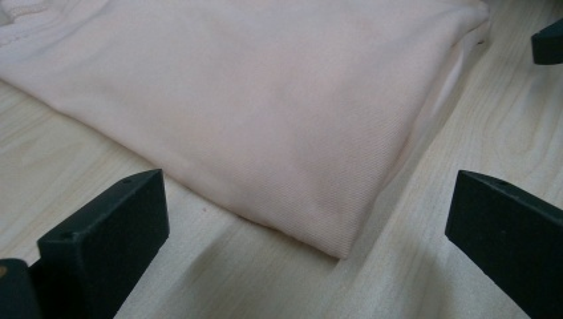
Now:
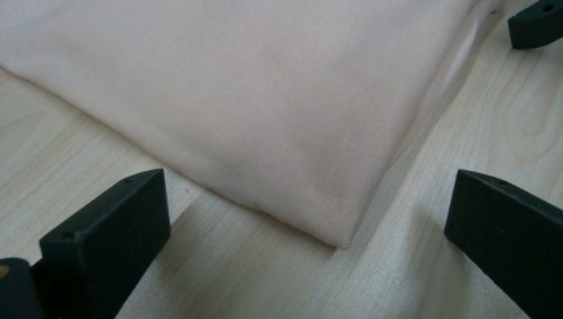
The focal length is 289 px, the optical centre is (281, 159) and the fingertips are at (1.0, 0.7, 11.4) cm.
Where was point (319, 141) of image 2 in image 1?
[320, 163]
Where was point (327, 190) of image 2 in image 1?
[327, 206]
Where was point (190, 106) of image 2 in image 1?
[207, 135]
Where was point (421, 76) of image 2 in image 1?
[412, 103]
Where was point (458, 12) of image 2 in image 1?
[442, 47]
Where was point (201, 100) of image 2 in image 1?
[216, 129]
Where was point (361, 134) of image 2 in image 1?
[358, 157]
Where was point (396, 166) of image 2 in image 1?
[392, 185]
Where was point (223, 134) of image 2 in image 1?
[236, 159]
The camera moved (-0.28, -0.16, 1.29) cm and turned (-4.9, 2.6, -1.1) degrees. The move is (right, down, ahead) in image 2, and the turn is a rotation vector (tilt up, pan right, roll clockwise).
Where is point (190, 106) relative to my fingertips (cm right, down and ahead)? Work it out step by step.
In image 1: (207, 135)
Lens distortion: small
Without the rotation = (207, 135) rotated by (4.9, -2.6, 1.1) degrees = (193, 108)
Shift in x = 193 - 190 = 3 px, too small to triangulate
Depth by eye: about 12.1 cm
Right of the camera = (x - centre x) * depth / focal length = (190 - 281) * 12.1 / 289 = -3.8 cm
Down from the camera = (y - centre y) * depth / focal length = (106 - 159) * 12.1 / 289 = -2.2 cm
From the fingertips = (right, down, depth) - fingertips = (-3.8, -2.2, 12.1) - (1.0, 0.7, 11.4) = (-4.8, -2.9, 0.7) cm
Between the fingers? no
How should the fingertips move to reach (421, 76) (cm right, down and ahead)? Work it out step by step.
In image 1: (412, 103)
Lens distortion: small
Without the rotation = (412, 103) rotated by (4.9, -2.6, 1.1) degrees = (400, 81)
Shift in x = 400 - 421 = -21 px
Pixels from centre = 400 - 281 = 119 px
Depth = (focal length * move right - pixels from centre * move ahead) / shift = (289 * (-0.28) - 119 * 1.29) / (-21) = (-80.92 - 153.51) / (-21) = -234.43 / (-21) = 11.2 cm
Right of the camera = (x - centre x) * depth / focal length = (421 - 281) * 11.2 / 289 = 5.4 cm
Down from the camera = (y - centre y) * depth / focal length = (76 - 159) * 11.2 / 289 = -3.2 cm
From the fingertips = (right, down, depth) - fingertips = (5.4, -3.2, 11.2) - (1.0, 0.7, 11.4) = (4.4, -3.9, -0.2) cm
Between the fingers? no
